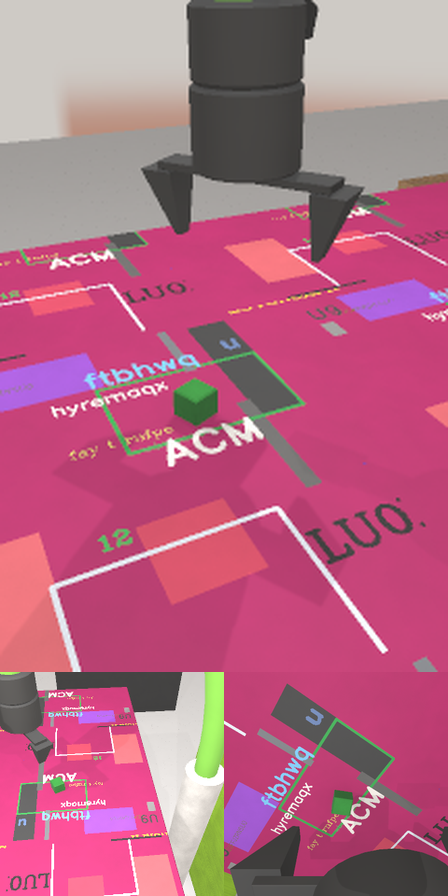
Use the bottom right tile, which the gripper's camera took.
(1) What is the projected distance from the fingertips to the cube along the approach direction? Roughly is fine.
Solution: 103 mm
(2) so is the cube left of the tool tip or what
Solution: yes
